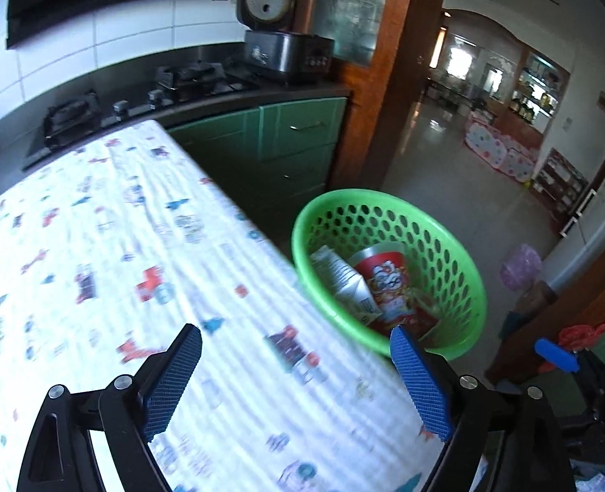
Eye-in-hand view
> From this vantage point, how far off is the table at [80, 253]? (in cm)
Approx. 22.8 centimeters.
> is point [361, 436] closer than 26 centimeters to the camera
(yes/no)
Yes.
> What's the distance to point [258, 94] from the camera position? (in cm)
Approx. 69.4 centimeters.
